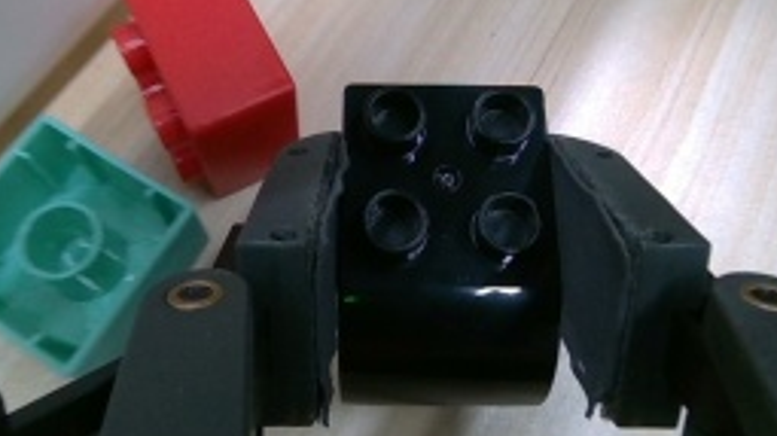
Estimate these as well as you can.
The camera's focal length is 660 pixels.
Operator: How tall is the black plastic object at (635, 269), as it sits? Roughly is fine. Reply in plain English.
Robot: It stands 5 cm high.
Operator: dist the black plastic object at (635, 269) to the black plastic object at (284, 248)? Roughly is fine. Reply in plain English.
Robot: Somewhere around 4 cm.
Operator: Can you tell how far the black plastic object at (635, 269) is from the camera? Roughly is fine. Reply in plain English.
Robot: 8 cm or so.
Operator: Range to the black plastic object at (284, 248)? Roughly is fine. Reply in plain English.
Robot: Its depth is about 8 cm.
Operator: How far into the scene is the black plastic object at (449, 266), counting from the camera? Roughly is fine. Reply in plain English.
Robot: Looks like 10 cm.
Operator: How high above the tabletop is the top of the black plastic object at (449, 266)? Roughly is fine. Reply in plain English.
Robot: Its top is 4 cm up.
